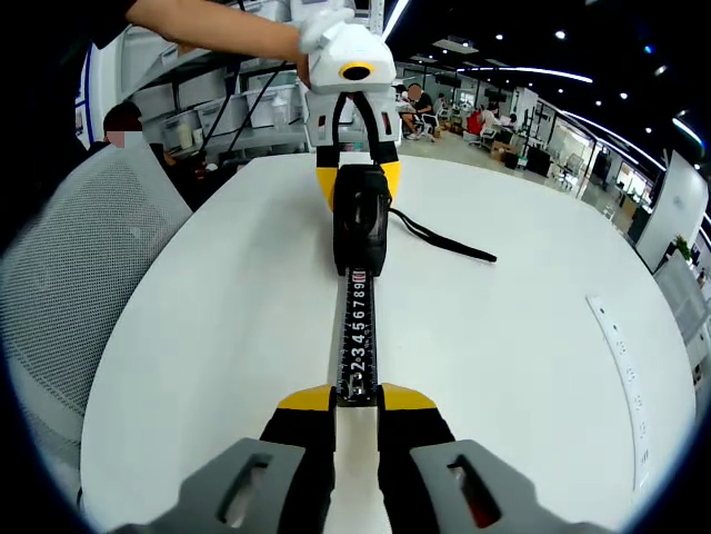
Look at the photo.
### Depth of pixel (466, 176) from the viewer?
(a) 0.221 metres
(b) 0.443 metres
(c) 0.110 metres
(b) 0.443 metres

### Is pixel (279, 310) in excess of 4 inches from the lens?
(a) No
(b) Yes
(b) Yes

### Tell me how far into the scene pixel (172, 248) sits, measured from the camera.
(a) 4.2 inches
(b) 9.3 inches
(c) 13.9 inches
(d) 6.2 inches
(b) 9.3 inches

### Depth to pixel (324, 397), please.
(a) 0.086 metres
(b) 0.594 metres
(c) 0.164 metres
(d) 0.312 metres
(a) 0.086 metres

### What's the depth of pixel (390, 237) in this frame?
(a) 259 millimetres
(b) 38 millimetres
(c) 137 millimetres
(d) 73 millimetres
(a) 259 millimetres

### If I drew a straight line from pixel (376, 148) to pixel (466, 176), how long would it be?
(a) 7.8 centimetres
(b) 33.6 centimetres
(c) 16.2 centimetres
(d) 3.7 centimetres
(b) 33.6 centimetres

